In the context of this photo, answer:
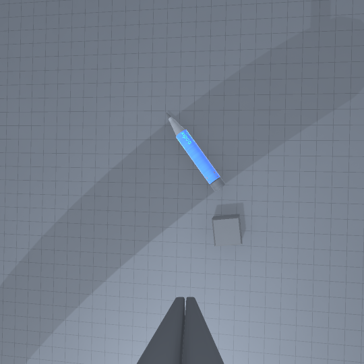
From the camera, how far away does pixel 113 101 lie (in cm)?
36.7

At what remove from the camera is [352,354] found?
1.047 ft

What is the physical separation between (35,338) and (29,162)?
0.214m

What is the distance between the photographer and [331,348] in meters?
0.323

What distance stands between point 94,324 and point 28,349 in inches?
3.62

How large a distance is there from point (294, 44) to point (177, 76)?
131 millimetres

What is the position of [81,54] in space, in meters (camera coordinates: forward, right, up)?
(0.374, -0.119, 0.150)

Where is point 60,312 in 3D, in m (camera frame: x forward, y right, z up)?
(0.380, -0.145, -0.156)

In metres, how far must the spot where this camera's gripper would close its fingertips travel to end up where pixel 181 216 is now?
0.247

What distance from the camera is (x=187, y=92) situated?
1.152 feet

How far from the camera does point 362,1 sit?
317 millimetres

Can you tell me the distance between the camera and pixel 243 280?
34.0 cm

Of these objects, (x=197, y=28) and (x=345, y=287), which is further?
(x=197, y=28)

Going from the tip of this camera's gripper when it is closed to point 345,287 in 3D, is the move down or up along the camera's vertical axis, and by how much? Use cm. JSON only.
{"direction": "down", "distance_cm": 6.9}

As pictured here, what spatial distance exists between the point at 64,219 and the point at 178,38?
0.249 meters

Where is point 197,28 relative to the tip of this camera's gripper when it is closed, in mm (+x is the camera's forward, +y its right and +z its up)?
(243, 16, 214)

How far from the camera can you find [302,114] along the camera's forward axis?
32.8 cm

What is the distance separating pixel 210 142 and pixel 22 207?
241 mm

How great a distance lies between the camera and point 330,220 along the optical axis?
0.323 metres

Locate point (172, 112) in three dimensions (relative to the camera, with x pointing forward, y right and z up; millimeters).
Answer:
(354, -11, 79)

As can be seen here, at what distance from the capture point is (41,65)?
15.11 inches

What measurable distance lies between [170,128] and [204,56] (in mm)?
89
